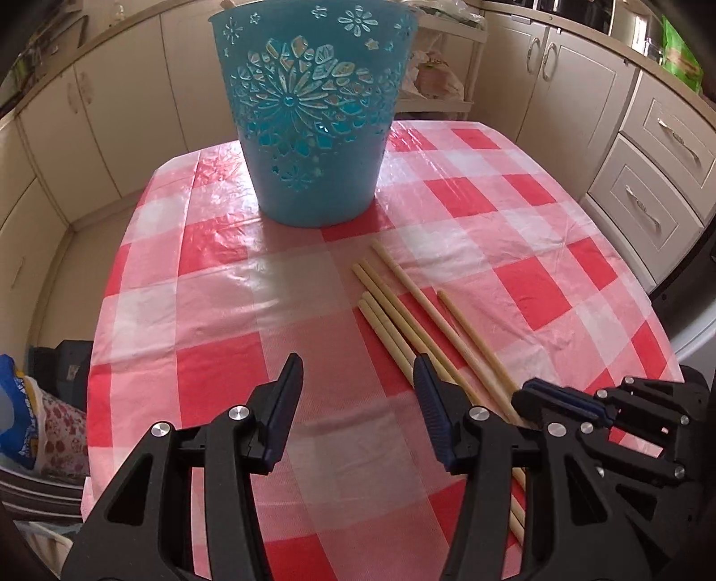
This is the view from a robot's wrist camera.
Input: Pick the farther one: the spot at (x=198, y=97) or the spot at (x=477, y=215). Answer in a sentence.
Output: Of the pair the spot at (x=198, y=97) and the spot at (x=477, y=215), the one farther out is the spot at (x=198, y=97).
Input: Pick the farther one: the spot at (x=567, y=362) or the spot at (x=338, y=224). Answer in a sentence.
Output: Of the pair the spot at (x=567, y=362) and the spot at (x=338, y=224), the one farther out is the spot at (x=338, y=224).
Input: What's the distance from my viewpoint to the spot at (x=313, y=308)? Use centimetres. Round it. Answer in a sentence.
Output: The spot at (x=313, y=308) sits 16 cm from the camera.
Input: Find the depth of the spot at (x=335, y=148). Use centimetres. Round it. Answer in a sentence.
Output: From where the picture was taken, the spot at (x=335, y=148) is about 14 cm away.
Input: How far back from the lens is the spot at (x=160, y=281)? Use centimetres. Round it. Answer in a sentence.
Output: The camera sees the spot at (x=160, y=281) at a depth of 16 cm.
